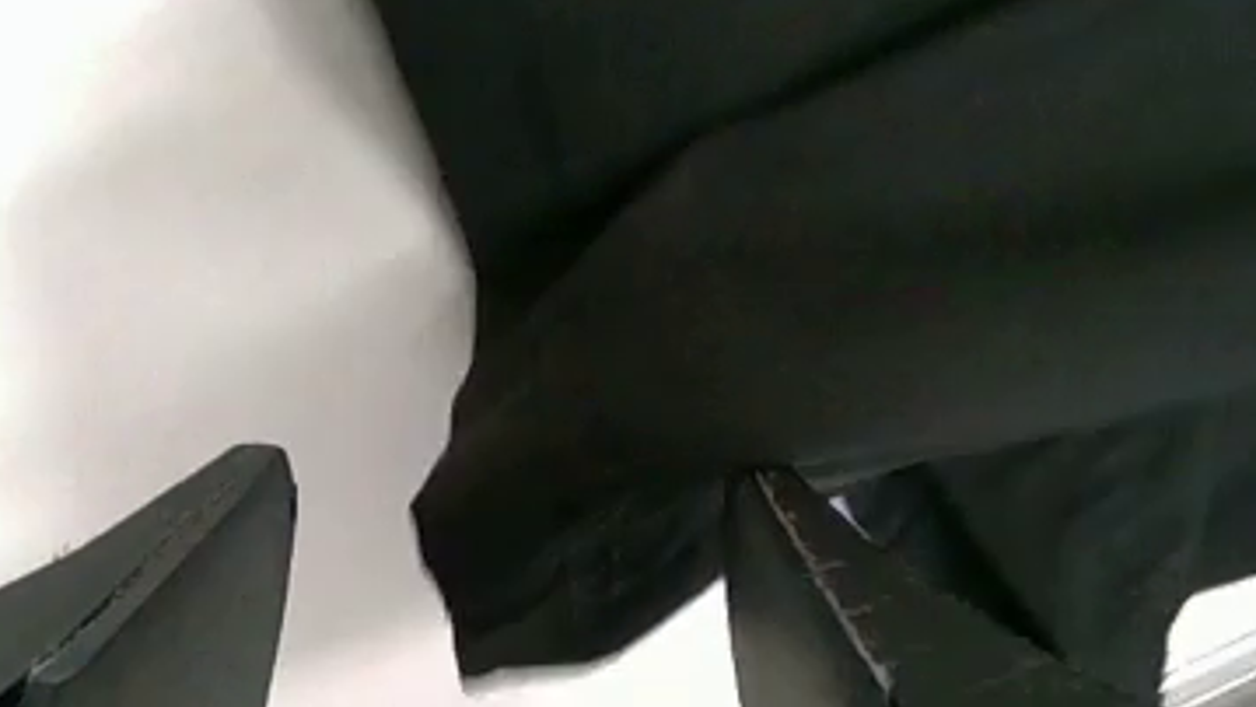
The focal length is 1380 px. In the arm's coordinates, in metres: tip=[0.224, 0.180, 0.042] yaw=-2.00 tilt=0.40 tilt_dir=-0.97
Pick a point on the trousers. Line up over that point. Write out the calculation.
Trousers: at (579, 526)
Spot straight below the gripper: (475, 392)
Offset right in the picture: about 0.010 m
Offset up in the picture: about -0.015 m
Picture right, in the arm's axes = (cos(yaw), sin(yaw)) = (cos(-2.00), sin(-2.00)) = (-0.416, -0.909)
Picture up, in the arm's axes = (-sin(yaw), cos(yaw)) = (0.909, -0.416)
Move = offset right * picture right + offset up * picture up = 0.010 * (-0.416, -0.909) + (-0.015) * (0.909, -0.416) = (-0.018, -0.003) m
Target = tip + move = (0.224, 0.180) + (-0.018, -0.003) = (0.206, 0.177) m
Distance to move = sqrt((-0.018)^2 + (-0.003)^2) = 0.018 m
Already lined up (within 0.02 m)? 0.018 < 0.02, so yes
